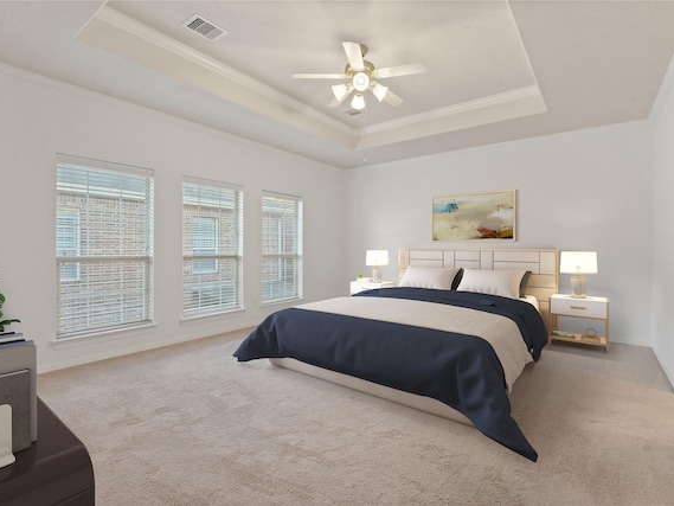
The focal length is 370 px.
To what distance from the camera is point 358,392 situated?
3.01 meters

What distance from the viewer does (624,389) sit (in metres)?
2.97

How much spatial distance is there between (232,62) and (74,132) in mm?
1660

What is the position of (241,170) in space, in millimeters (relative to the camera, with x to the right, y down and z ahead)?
(-1302, -1130, 5162)

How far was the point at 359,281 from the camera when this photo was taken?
19.9 feet

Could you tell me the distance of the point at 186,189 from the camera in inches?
183

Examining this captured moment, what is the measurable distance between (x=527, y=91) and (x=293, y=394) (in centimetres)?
395

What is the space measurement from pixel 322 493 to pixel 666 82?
4.20 metres

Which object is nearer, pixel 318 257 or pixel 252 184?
pixel 252 184

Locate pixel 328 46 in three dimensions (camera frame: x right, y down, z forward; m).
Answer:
(-0.07, -1.80, 3.26)

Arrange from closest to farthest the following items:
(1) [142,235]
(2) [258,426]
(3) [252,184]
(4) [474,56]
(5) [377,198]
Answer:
(2) [258,426], (4) [474,56], (1) [142,235], (3) [252,184], (5) [377,198]

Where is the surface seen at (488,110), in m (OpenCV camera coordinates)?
(1.81, -1.69, 4.36)

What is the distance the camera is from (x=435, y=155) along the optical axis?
5712mm

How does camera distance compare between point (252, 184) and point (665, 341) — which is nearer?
point (665, 341)

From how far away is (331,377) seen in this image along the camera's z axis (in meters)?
3.18

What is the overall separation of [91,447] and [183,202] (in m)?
2.92

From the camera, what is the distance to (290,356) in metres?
3.39

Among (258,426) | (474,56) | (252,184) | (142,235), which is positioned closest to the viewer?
(258,426)

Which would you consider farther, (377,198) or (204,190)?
(377,198)

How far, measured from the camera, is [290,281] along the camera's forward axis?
19.9 feet

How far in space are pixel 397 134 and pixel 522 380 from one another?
3.48 meters

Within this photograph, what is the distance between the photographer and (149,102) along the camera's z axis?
13.1ft

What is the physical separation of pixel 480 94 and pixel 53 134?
4.35 metres
